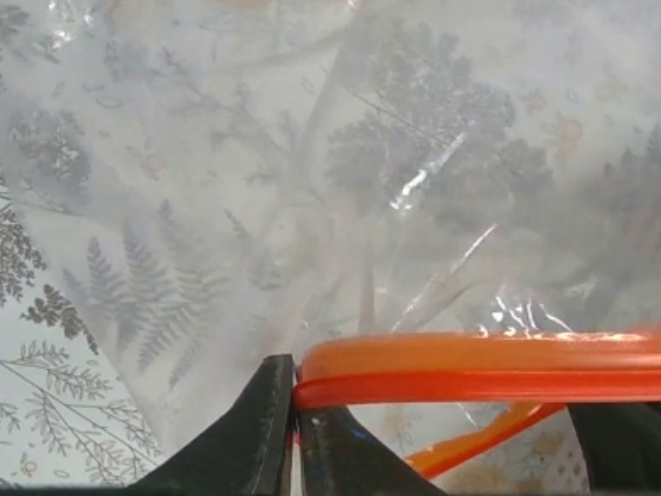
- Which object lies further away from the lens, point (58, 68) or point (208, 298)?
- Point (208, 298)
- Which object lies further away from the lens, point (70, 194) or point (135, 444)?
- Point (135, 444)
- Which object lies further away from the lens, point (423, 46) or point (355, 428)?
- Point (423, 46)
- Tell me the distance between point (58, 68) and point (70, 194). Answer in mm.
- Approximately 54 millimeters
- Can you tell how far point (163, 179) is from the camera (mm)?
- Approximately 305 millimeters
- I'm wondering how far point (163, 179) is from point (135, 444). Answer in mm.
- Approximately 147 millimeters
